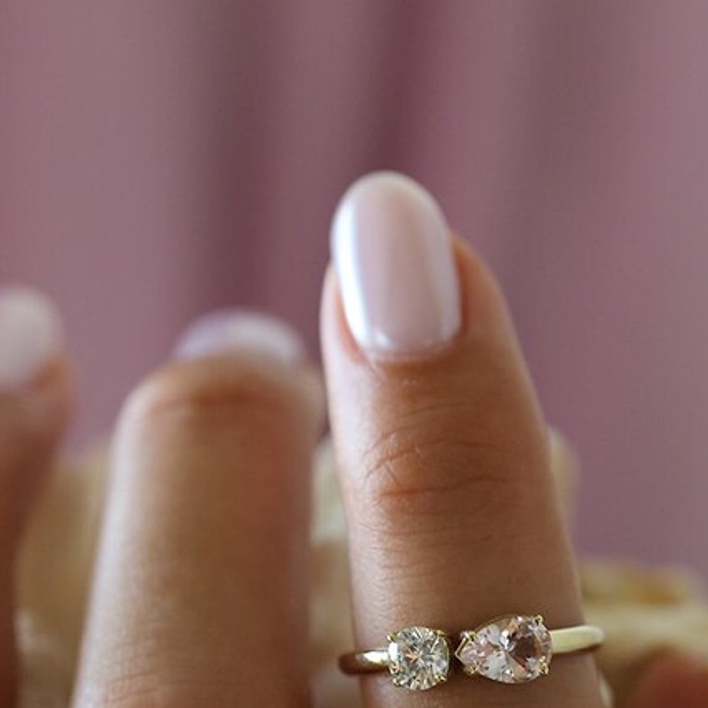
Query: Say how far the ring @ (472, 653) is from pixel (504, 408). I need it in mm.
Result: 18
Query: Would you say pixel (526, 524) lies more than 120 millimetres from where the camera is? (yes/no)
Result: yes
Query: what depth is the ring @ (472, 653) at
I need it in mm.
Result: 160
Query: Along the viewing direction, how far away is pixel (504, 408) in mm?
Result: 163
